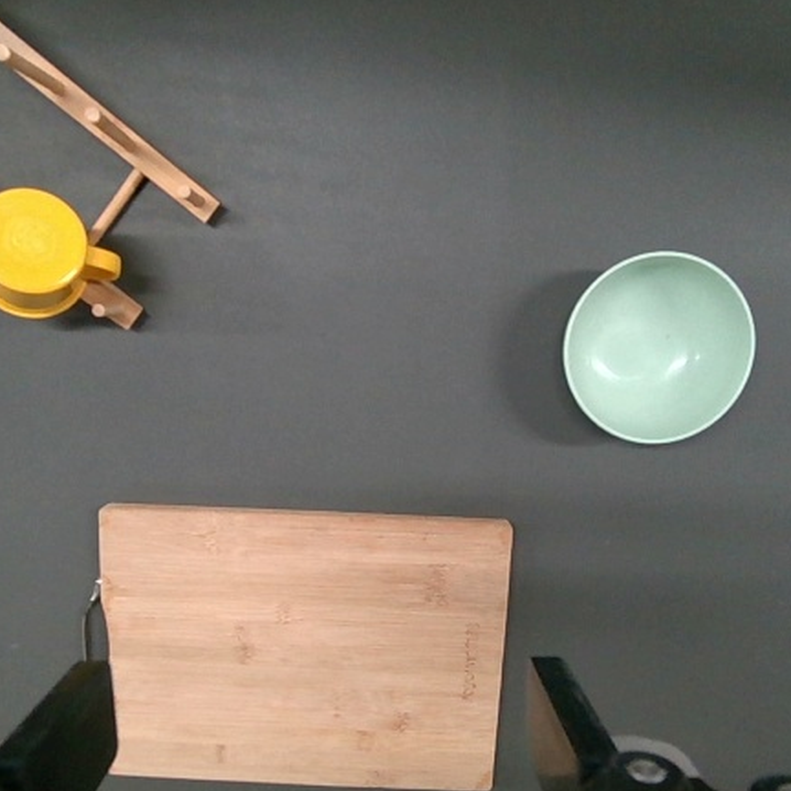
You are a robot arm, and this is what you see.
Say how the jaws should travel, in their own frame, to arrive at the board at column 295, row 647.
You'd move 2.0 in left, 5.8 in down and 16.0 in forward.
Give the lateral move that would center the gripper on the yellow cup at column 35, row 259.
My estimate is 7.8 in left.
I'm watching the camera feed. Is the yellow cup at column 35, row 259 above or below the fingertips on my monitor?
The yellow cup at column 35, row 259 appears above the fingertips in the frame.
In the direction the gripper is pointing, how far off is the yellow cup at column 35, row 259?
The yellow cup at column 35, row 259 is 11.4 in ahead.
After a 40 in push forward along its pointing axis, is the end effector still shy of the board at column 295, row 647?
no
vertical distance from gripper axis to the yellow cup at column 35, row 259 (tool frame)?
That's 5.8 in up, gripper frame.
